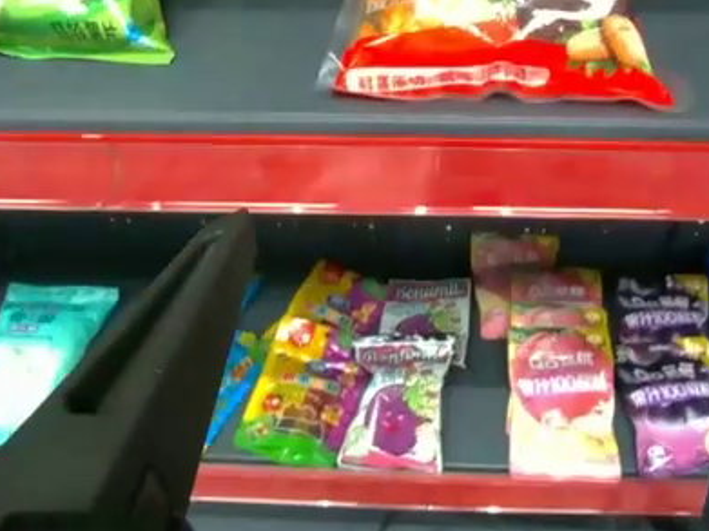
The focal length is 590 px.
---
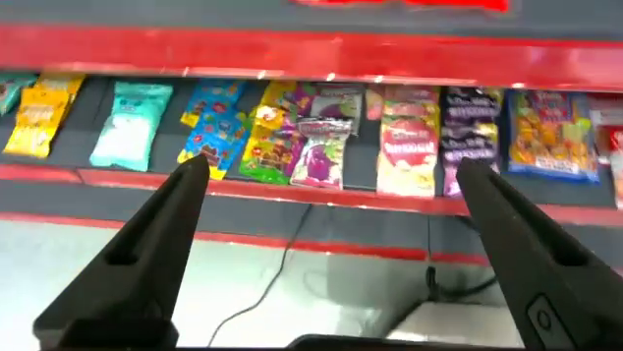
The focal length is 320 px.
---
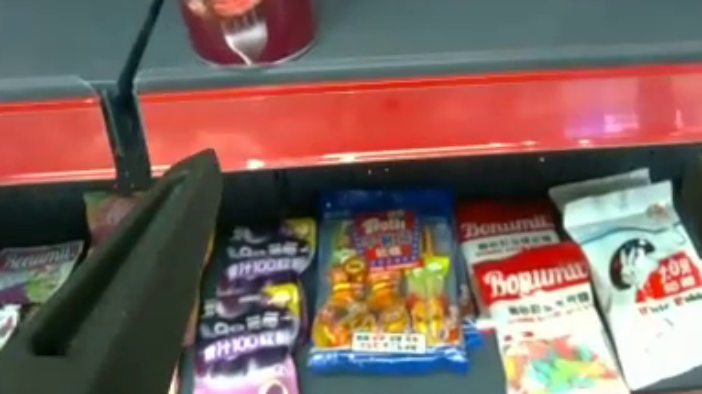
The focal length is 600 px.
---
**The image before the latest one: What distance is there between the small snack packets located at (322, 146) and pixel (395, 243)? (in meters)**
0.487 meters

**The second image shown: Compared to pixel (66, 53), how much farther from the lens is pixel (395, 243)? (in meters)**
0.677 meters

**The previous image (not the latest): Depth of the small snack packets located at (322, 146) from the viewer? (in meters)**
0.656 meters

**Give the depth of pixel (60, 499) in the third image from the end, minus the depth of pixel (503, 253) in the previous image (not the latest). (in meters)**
-0.028 meters

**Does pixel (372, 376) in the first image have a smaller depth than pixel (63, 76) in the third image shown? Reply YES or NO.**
NO

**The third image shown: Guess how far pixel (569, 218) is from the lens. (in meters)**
0.674 meters

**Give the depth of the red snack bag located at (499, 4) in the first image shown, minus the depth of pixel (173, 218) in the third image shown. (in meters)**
0.185 meters

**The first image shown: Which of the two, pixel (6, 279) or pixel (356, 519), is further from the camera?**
Pixel (356, 519)

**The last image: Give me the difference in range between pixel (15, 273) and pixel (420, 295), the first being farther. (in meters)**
0.103 meters

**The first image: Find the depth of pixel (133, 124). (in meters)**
0.322 meters

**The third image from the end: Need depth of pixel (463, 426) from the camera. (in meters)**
0.624 meters

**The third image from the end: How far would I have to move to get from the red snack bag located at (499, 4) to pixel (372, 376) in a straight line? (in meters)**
0.442 meters

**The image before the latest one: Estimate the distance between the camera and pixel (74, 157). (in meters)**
0.691 meters

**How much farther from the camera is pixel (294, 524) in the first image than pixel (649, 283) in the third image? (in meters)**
0.329 meters

